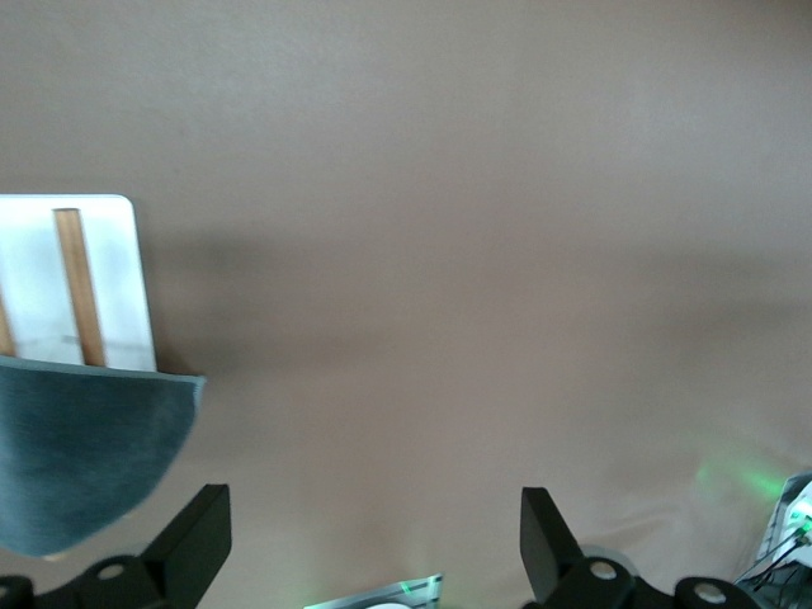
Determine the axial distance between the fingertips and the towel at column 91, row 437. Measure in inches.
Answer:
About 6.7 in along the axis.
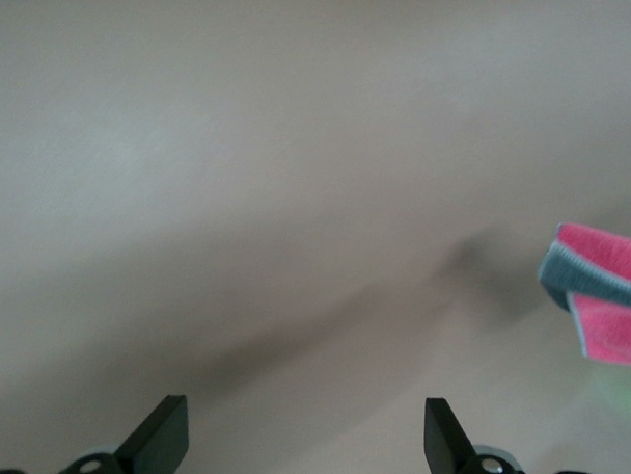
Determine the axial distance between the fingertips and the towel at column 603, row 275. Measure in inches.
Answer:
About 4.9 in along the axis.
